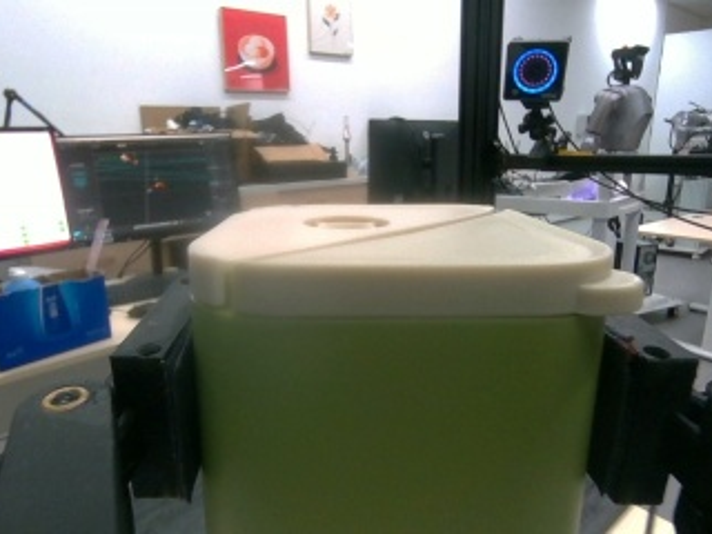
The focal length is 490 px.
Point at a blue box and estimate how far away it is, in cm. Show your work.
Pixel: (47, 319)
Endpoints: (36, 289), (52, 354)
Span in the image = sqrt((52 - 36)**2 + (354 - 289)**2) = 67 px
Actual span ~ 15.0 cm
Distance = focal length * actual span / span in the image = 490 * 15.0 / 67 = 109.7 cm
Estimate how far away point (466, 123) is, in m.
1.296
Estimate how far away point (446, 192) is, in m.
2.053
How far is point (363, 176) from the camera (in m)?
3.231
